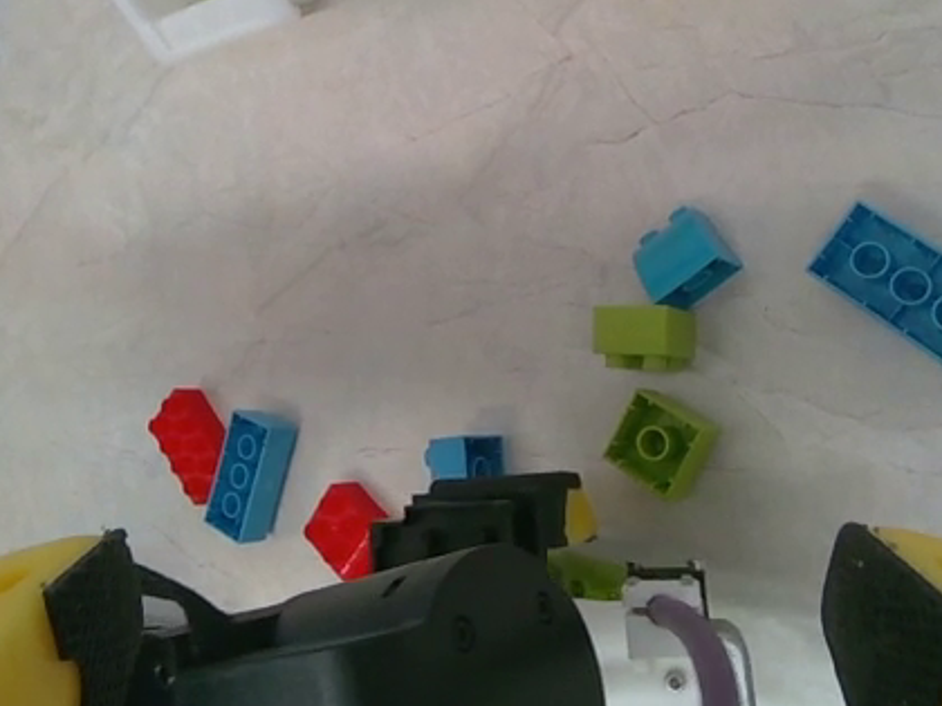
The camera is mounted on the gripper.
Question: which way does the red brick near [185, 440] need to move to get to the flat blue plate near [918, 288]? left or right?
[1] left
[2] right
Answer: [2]

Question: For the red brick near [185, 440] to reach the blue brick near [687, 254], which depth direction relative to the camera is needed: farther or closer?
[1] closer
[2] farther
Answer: [1]

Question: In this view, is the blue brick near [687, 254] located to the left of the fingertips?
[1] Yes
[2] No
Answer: [2]

